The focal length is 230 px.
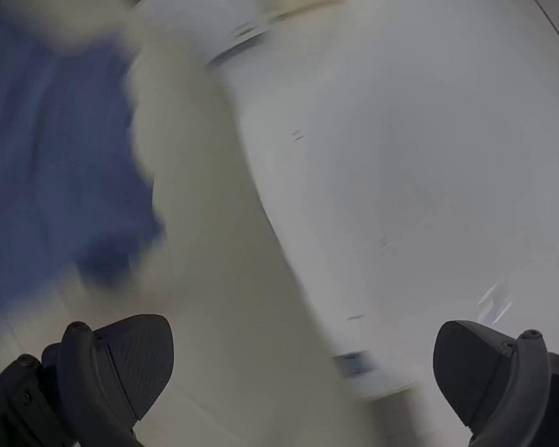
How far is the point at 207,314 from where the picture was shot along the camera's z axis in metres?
0.482

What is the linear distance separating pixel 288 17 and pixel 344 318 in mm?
1677

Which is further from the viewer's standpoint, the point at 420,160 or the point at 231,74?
the point at 231,74

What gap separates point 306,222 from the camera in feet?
3.614

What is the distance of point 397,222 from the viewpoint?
1001 millimetres

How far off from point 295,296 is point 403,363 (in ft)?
2.623

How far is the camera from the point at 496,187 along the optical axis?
32.94 inches

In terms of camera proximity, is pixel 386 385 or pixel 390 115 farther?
pixel 386 385

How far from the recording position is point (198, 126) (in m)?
0.667

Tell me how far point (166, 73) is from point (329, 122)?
0.745 m

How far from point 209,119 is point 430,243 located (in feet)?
3.631

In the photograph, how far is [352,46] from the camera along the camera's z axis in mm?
912

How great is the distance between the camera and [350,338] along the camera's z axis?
114.3 cm

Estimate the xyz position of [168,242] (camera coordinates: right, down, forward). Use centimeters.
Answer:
(-22.7, 4.1, 45.0)

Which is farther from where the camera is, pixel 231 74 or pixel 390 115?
pixel 231 74

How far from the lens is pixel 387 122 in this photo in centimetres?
94.2

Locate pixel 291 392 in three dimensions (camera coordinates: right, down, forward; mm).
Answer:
(22, 537, 623)

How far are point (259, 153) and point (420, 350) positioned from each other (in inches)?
55.16

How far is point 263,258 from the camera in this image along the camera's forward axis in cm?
90.2

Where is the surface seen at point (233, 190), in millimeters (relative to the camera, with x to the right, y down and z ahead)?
(-167, -116, 826)

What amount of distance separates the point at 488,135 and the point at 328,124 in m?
0.861
